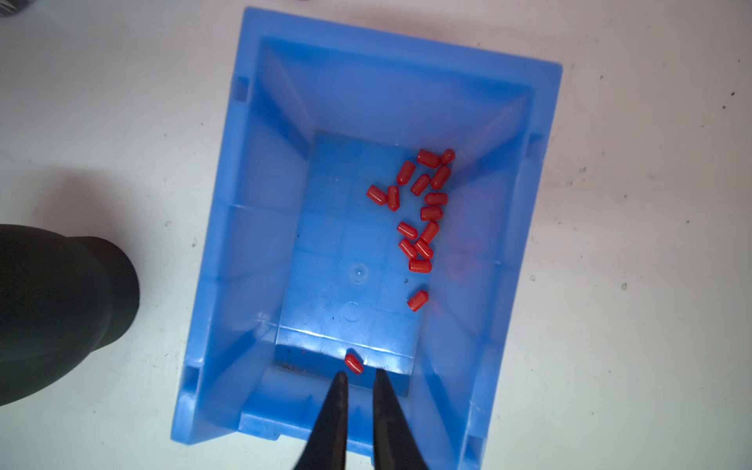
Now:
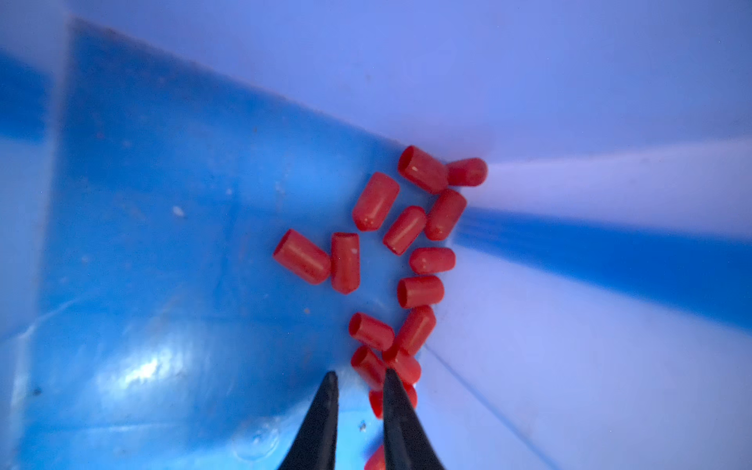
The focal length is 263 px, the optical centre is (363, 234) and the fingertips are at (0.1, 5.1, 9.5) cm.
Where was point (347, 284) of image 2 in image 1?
[393, 206]
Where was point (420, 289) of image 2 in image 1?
[428, 210]
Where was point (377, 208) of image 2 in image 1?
[404, 173]
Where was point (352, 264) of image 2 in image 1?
[394, 196]
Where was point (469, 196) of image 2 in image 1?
[451, 166]
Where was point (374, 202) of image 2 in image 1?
[402, 170]
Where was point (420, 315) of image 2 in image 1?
[430, 224]
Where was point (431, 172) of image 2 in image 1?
[429, 158]
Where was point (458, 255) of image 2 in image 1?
[447, 194]
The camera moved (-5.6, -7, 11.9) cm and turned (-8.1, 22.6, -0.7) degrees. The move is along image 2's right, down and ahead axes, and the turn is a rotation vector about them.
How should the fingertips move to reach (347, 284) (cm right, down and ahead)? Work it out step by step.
Match in image 1: (393, 206)
Lens distortion: small, but non-square pixels can throw off triangulation
Estimated depth ≈ 9.0 cm
Right of the camera = (x - centre x) * depth / focal length = (347 - 363) * 9.0 / 263 = -0.5 cm
Down from the camera = (y - centre y) * depth / focal length = (284 - 234) * 9.0 / 263 = 1.7 cm
From the fingertips = (right, down, depth) - fingertips = (-0.5, 1.7, 9.0) - (0.1, 5.1, 9.5) = (-0.6, -3.4, -0.5) cm
Between the fingers? no
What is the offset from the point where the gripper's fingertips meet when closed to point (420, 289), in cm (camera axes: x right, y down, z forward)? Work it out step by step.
Match in image 1: (428, 210)
Lens distortion: small
Corrected for the turn = (428, 210) rotated by (8.1, -22.6, 0.7) degrees = (323, 172)
Disparity in y = 172 - 289 = -117 px
Pixels from centre = 172 - 234 = -62 px
Depth = (focal length * move down - pixels from centre * move ahead) / disparity = (263 * (-7) - (-62) * 11.9) / (-117) = (-1841 - (-737.8)) / (-117) = -1103.2 / (-117) = 9.4 cm
Right of the camera ≈ 2.1 cm
Down from the camera ≈ 1.8 cm
From the fingertips = (right, down, depth) - fingertips = (2.1, 1.8, 9.4) - (0.1, 5.1, 9.5) = (2.0, -3.3, -0.1) cm
Between the fingers? no
